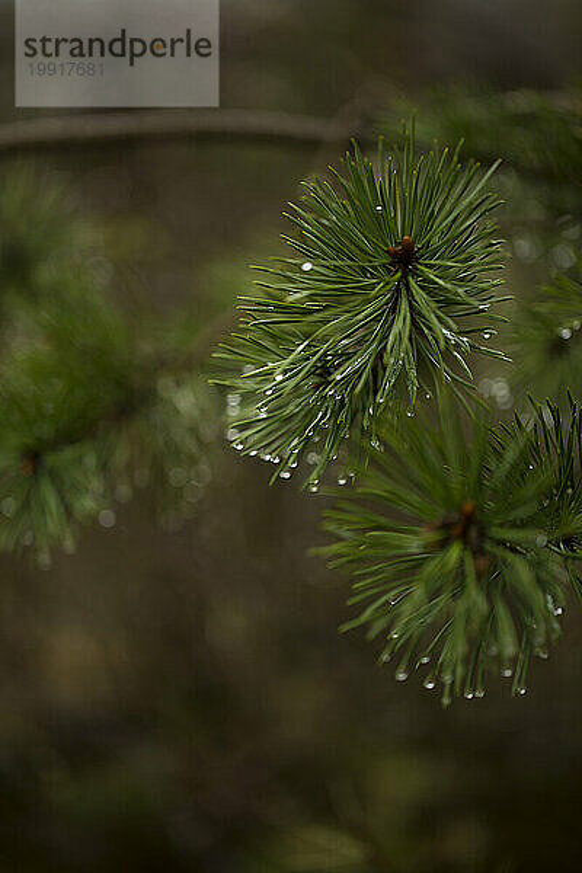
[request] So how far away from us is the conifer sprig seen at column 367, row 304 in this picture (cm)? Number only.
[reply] 38.9
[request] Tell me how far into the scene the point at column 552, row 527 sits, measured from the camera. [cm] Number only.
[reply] 37.7
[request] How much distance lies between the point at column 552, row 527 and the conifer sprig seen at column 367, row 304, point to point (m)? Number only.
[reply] 0.094
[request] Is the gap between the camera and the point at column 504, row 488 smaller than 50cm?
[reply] Yes.
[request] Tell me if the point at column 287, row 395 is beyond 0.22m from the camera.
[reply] Yes.
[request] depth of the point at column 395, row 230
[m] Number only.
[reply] 0.394
